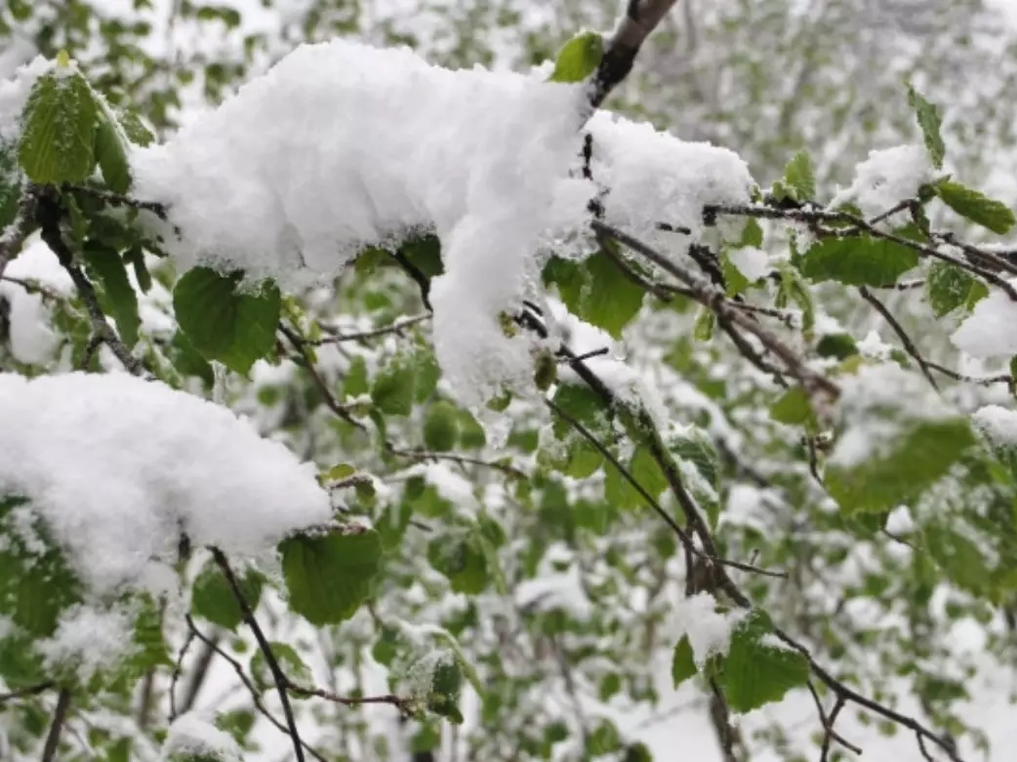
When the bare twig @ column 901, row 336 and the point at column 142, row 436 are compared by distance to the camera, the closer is the point at column 142, row 436.
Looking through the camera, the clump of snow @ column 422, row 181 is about 55.9 cm away.
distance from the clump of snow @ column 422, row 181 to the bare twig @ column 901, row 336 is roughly 24.1 cm
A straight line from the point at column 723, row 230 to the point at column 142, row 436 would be 27.2 cm long.
